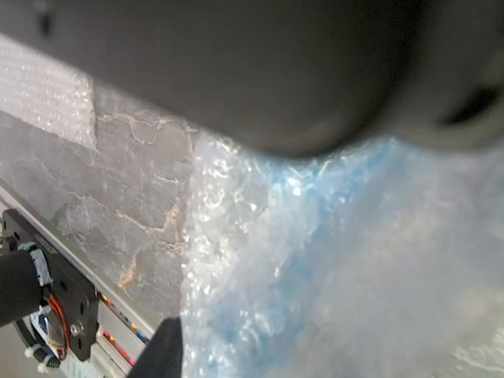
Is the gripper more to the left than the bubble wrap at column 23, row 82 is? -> no
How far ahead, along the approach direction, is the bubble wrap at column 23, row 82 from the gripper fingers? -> 28.7cm ahead.
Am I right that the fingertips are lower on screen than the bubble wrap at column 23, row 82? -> Yes.
